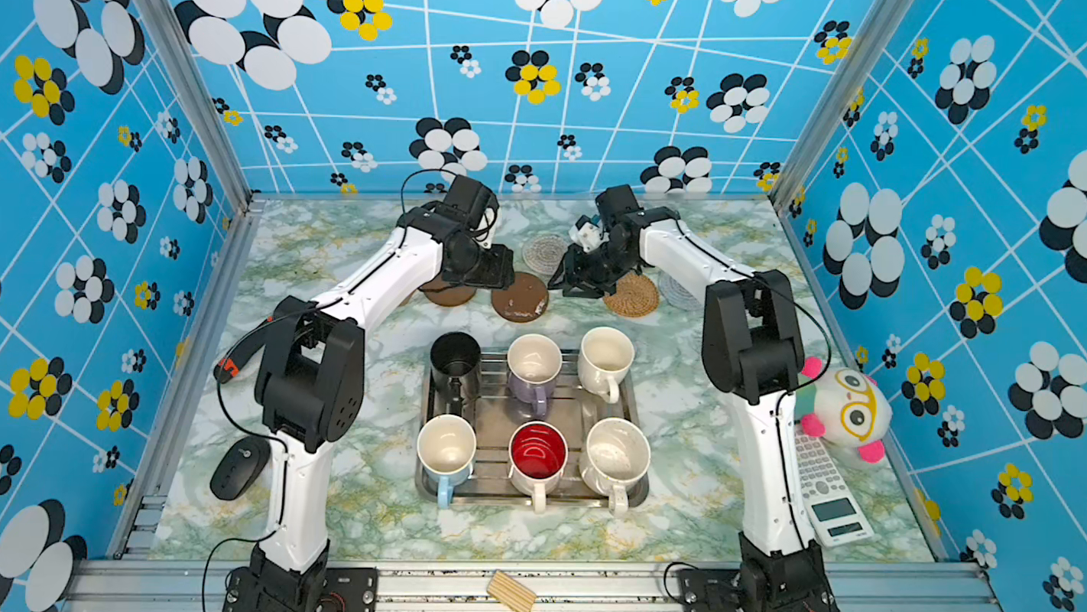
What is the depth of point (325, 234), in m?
1.17
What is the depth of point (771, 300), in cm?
62.3
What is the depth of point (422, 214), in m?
0.72
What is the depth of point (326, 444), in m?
0.57
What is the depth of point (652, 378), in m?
0.96
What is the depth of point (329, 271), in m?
1.11
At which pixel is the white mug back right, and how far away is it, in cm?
(608, 346), 90.7 cm
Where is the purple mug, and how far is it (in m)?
(534, 364), 0.962 m
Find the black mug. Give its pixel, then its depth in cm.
(455, 359), 94.8 cm
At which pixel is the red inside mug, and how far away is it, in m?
(538, 448), 0.864 m
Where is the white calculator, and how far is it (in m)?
(819, 474), 0.841 m
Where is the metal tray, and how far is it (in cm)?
(538, 428), 82.4 cm
